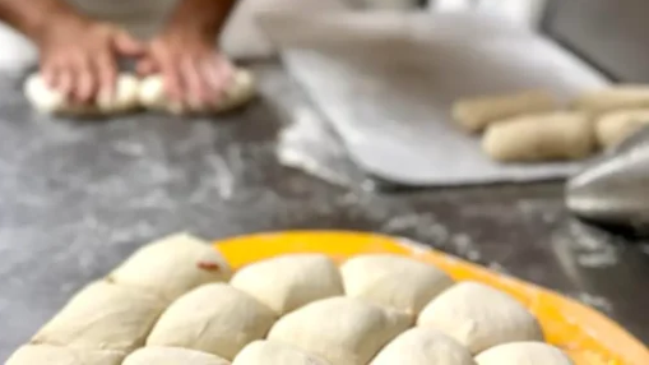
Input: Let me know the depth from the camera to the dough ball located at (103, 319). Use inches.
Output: 36.9 inches
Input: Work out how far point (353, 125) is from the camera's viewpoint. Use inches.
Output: 49.9 inches
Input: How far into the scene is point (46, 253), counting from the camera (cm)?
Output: 107.3 centimeters
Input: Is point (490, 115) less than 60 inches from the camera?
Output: yes
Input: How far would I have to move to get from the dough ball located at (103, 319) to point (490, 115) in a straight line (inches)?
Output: 18.8 inches
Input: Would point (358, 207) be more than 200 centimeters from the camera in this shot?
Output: no
